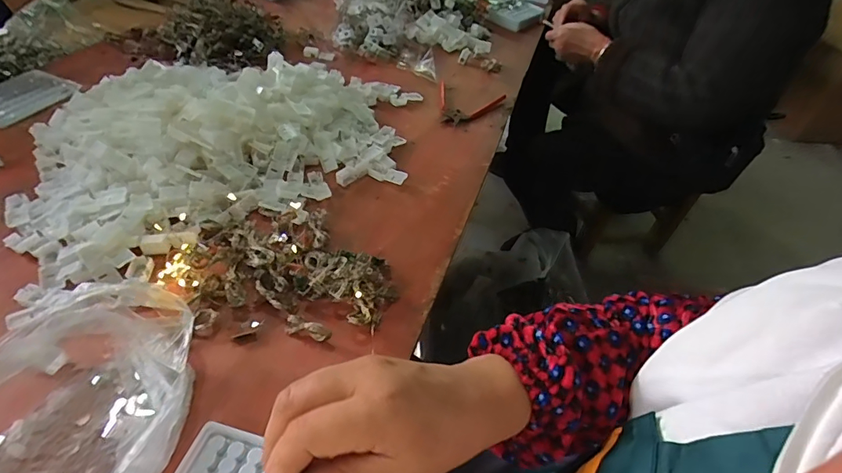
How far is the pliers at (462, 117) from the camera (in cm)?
75.3
